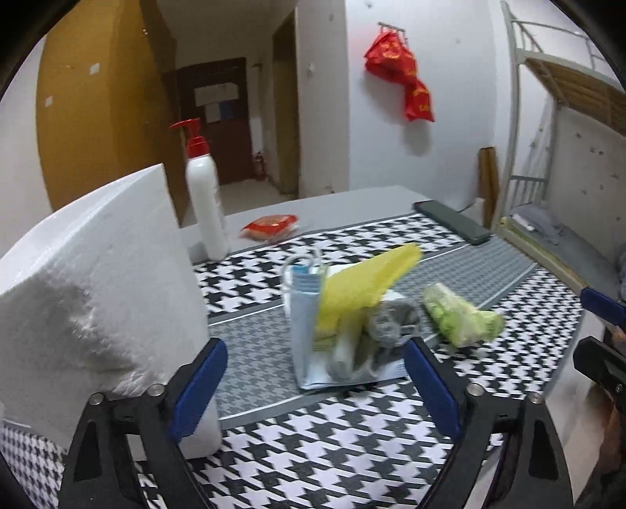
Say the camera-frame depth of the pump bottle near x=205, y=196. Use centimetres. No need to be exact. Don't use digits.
Twenty-seven centimetres

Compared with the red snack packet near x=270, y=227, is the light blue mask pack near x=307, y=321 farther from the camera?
No

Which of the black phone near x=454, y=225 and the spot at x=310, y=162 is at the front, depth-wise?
The black phone near x=454, y=225

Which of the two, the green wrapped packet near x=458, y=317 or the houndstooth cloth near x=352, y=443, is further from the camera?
The green wrapped packet

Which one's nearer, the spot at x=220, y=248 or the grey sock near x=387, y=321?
The grey sock near x=387, y=321

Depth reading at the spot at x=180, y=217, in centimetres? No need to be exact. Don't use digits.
Two hundred thirty-one centimetres

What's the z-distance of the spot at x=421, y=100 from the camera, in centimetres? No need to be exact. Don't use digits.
One hundred six centimetres

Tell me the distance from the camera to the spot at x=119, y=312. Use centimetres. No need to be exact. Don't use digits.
Seven centimetres

